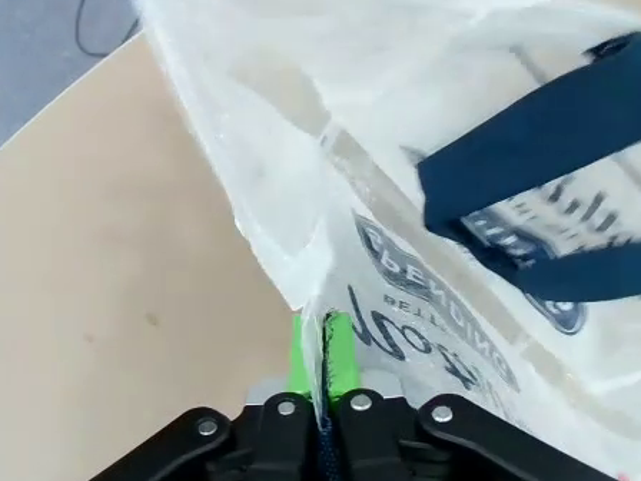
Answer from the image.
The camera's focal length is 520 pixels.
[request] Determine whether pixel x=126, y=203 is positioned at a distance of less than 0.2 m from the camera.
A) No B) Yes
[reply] A) No
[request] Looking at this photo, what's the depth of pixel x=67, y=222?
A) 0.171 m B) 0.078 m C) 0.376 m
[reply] C) 0.376 m
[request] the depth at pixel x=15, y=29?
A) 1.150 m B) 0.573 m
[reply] A) 1.150 m
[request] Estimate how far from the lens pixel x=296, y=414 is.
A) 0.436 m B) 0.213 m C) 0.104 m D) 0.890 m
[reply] C) 0.104 m
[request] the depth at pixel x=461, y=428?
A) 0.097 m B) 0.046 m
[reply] A) 0.097 m
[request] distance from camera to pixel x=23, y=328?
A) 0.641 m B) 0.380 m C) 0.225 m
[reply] B) 0.380 m
